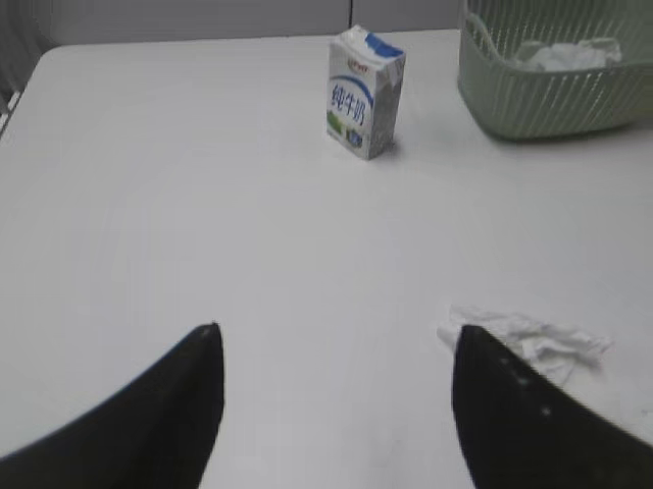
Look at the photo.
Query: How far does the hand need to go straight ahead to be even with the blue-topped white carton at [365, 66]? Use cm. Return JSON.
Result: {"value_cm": 35.6}
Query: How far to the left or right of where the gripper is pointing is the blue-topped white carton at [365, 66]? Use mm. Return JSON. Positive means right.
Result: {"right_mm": 27}
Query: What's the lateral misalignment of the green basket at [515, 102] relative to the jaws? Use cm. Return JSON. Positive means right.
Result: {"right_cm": 17.2}
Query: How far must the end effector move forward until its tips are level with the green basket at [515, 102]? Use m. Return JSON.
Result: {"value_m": 0.390}
